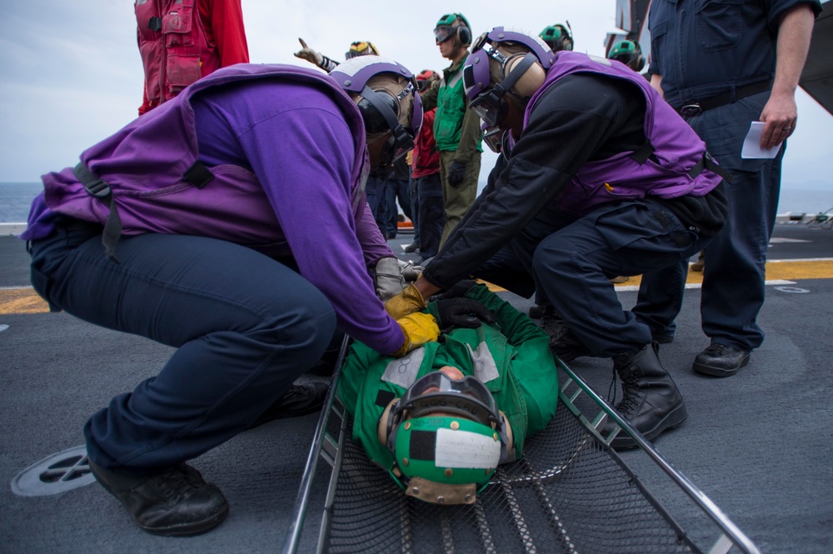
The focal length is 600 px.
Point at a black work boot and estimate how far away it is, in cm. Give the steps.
Position in the image: (166, 498)
Endpoints: (96, 480), (226, 515)
Size in the image = sqrt((226 - 96)^2 + (515 - 480)^2) = 135 px
Actual size: about 26.9 cm
Distance from the camera = focal length * actual size / size in the image = 600 * 26.9 / 135 = 119.6 cm
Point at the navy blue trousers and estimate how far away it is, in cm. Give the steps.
Position in the image: (190, 316)
Endpoints: (32, 276), (297, 376)
Size in the image = sqrt((297 - 32)^2 + (376 - 276)^2) = 283 px
Actual size: about 54.3 cm
Distance from the camera = focal length * actual size / size in the image = 600 * 54.3 / 283 = 115.1 cm
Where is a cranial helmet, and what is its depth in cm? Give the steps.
Position in the image: (444, 438)
Endpoints: (441, 371), (446, 503)
Size in the image = sqrt((446 - 441)^2 + (503 - 371)^2) = 132 px
Actual size: about 24.6 cm
Distance from the camera = focal length * actual size / size in the image = 600 * 24.6 / 132 = 111.8 cm
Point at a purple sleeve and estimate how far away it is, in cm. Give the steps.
Position in the image: (316, 200)
Endpoints: (271, 87), (383, 352)
Size in the image = sqrt((383 - 271)^2 + (352 - 87)^2) = 288 px
Actual size: about 55.7 cm
Distance from the camera = focal length * actual size / size in the image = 600 * 55.7 / 288 = 116.0 cm
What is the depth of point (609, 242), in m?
1.555
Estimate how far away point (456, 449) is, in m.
1.066
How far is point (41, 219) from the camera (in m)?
1.149
